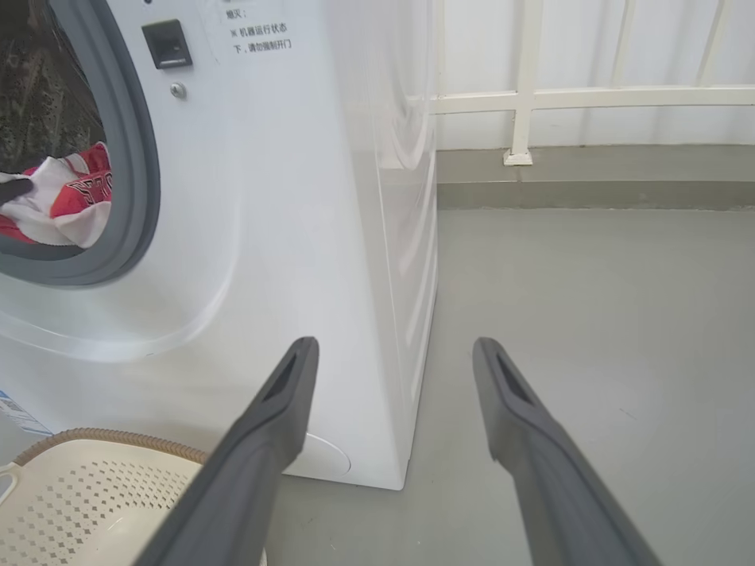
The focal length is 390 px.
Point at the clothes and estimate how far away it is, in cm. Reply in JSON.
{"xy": [74, 198], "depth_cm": 33.4}
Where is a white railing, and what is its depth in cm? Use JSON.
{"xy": [590, 97], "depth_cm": 93.4}
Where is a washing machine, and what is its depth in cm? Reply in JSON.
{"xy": [288, 198], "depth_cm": 22.6}
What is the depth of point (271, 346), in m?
0.316
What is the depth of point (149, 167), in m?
0.252
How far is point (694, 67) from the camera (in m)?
0.880
